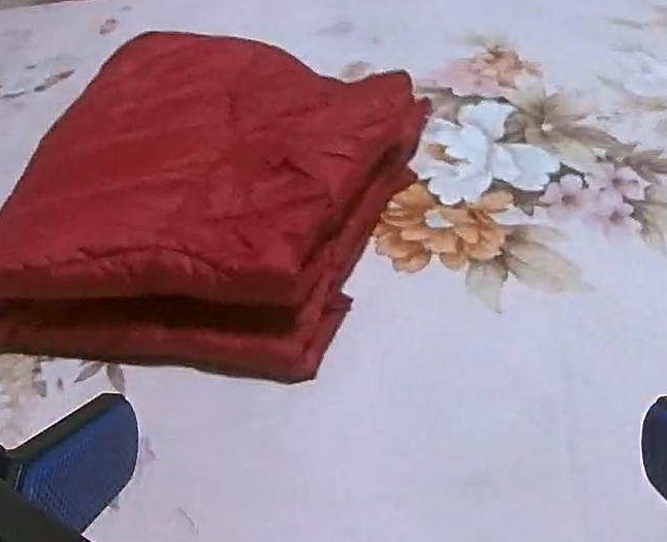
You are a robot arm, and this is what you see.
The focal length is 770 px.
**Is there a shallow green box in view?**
no

